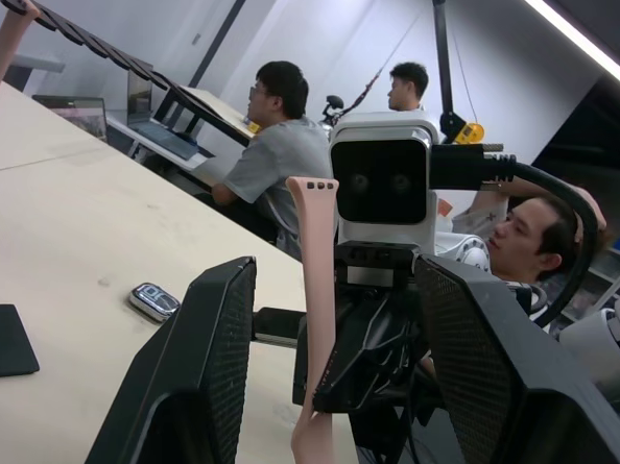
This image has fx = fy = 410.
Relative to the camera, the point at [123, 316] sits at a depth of 28.9 centimeters.
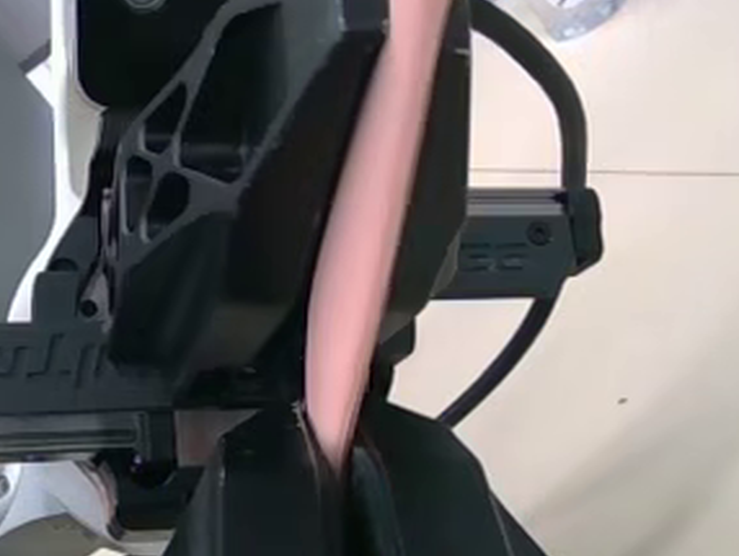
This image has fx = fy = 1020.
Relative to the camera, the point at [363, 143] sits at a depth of 7.8 centimeters.
